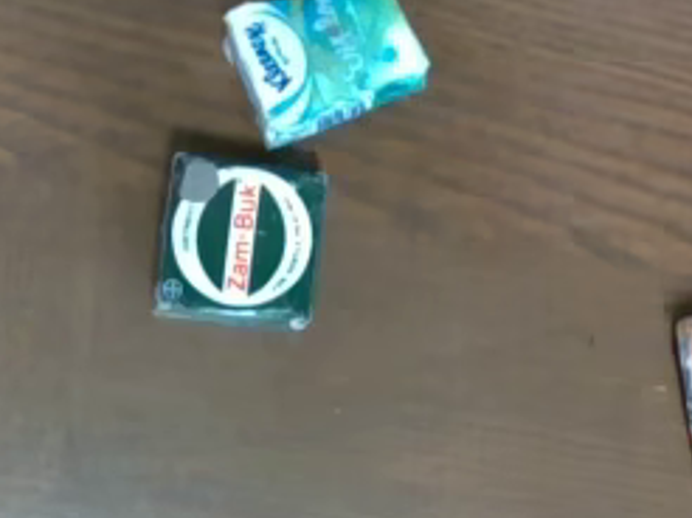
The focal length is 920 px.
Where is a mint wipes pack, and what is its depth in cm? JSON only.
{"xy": [322, 49], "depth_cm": 35.7}
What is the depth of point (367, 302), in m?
0.388
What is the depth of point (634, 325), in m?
0.399
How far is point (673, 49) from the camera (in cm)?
40.9
